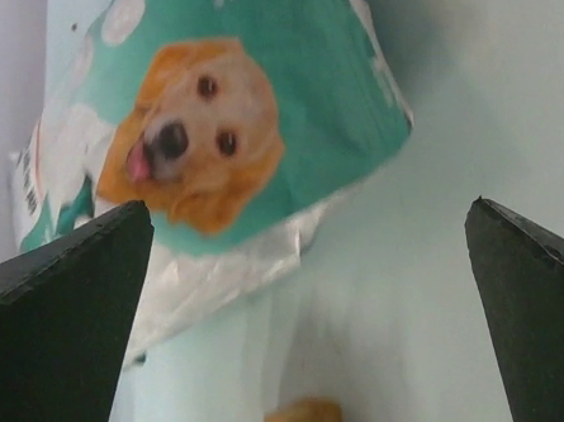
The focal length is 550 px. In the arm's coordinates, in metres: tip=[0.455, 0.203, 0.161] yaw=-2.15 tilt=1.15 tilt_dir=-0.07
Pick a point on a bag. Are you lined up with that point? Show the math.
Bag: at (224, 114)
Spot straight below the gripper: (539, 194)
Gap right in the image ≈ -0.139 m
Gap up in the image ≈ 0.041 m
Image right, in the arm's axes = (cos(yaw), sin(yaw)) = (cos(-2.15), sin(-2.15)) = (-0.547, -0.837)
Image up, in the arm's axes = (-sin(yaw), cos(yaw)) = (0.837, -0.547)
Move = gap right * image right + gap up * image up = -0.139 * (-0.547, -0.837) + 0.041 * (0.837, -0.547) = (0.110, 0.094) m
Target = tip + move = (0.455, 0.203) + (0.110, 0.094) = (0.565, 0.297) m
Distance to move = sqrt(0.110^2 + 0.094^2) = 0.145 m
Lined up (within 0.02 m)? 0.145 >= 0.02, so no
